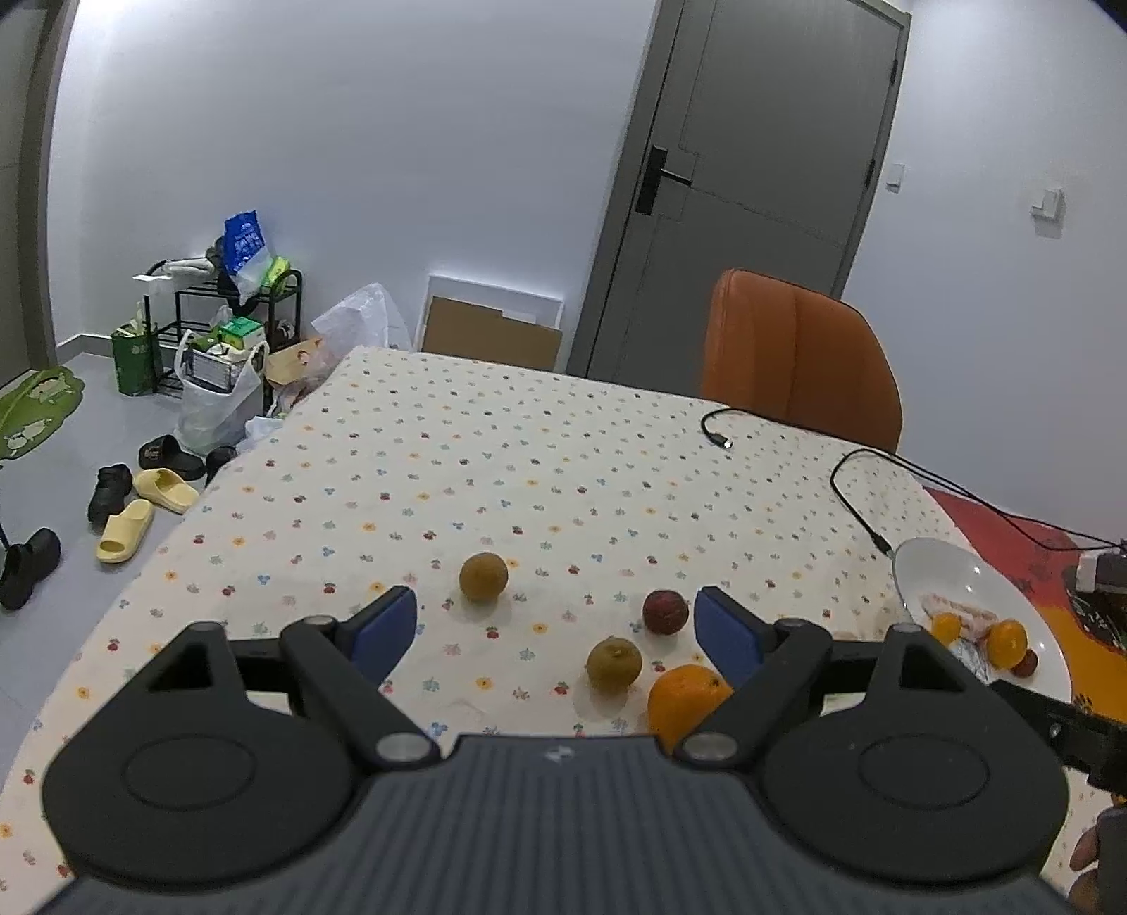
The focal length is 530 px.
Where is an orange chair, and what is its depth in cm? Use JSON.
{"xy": [797, 355], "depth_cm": 75.9}
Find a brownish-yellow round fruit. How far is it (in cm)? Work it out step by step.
Location: (482, 576)
Endpoints: (483, 552), (483, 604)
Size in pixels = 604 - 552 = 52 px
Real size: about 2.8 cm
Distance = focal length * real size / size in pixels = 530 * 2.8 / 52 = 28.5 cm
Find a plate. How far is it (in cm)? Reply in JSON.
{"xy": [937, 564], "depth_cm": 35.8}
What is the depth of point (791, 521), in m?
0.415
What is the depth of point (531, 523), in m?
0.343
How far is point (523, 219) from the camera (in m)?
1.556
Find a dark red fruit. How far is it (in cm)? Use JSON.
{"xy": [666, 611], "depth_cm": 27.3}
